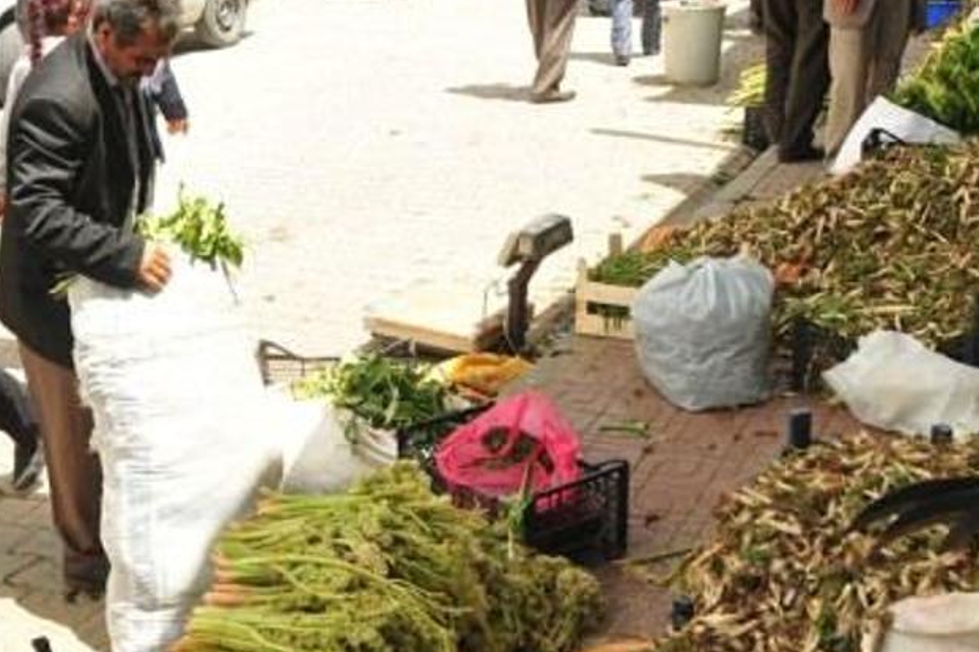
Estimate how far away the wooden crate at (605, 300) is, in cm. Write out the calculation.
Opposite edges: (592, 268), (592, 337)
Actual span ≈ 28.1 cm
Span in pixels = 337 - 268 = 69 px
Focal length ≈ 1660 px
Depth = focal length * actual span / span in pixels = 1660 * 28.1 / 69 = 676.0 cm
